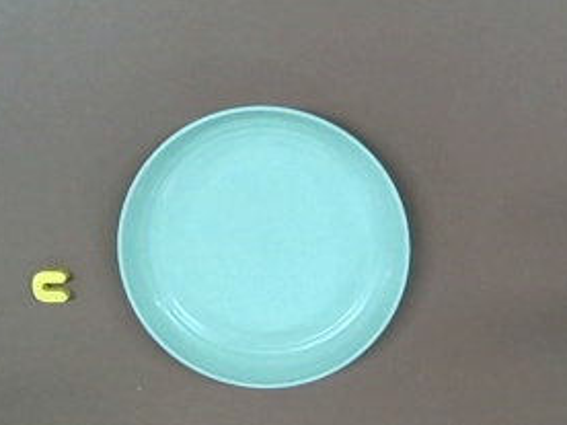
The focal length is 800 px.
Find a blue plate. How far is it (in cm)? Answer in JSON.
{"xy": [263, 226], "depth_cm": 55.9}
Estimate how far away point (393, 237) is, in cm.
54.6
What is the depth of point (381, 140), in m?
0.551
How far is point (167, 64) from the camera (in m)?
0.537
